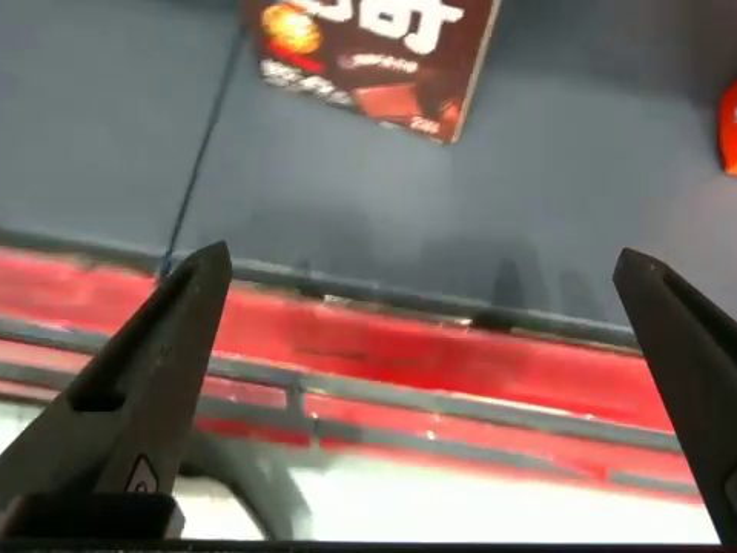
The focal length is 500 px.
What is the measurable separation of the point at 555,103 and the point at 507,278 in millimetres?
86

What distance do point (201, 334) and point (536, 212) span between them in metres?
0.143

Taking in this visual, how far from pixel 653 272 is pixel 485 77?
143 mm

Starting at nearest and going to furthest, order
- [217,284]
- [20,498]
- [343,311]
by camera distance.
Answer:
[20,498] < [217,284] < [343,311]

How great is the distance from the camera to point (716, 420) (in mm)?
84

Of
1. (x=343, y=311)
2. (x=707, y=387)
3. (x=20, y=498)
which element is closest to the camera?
(x=20, y=498)

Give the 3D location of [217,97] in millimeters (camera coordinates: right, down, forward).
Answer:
(-63, -76, 215)

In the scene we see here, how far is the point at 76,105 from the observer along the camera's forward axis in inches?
8.38

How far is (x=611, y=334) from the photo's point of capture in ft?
0.605

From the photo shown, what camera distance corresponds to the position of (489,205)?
20.0cm

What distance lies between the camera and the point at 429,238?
0.195 metres

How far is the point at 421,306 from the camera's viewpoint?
189 mm

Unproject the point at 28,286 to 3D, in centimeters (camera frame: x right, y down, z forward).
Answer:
(-12.5, 0.4, 19.0)

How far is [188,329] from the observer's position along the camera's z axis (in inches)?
4.00

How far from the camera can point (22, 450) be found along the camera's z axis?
0.231ft

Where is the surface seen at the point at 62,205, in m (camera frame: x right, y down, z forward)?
(-0.118, -0.028, 0.198)

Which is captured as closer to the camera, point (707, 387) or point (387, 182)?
point (707, 387)

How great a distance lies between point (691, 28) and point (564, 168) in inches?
4.23

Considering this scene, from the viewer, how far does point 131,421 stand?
0.077 m

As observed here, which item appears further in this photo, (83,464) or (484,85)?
(484,85)

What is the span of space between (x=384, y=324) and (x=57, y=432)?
12.5 cm

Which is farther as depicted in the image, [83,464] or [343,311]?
[343,311]

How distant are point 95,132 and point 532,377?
0.201 metres
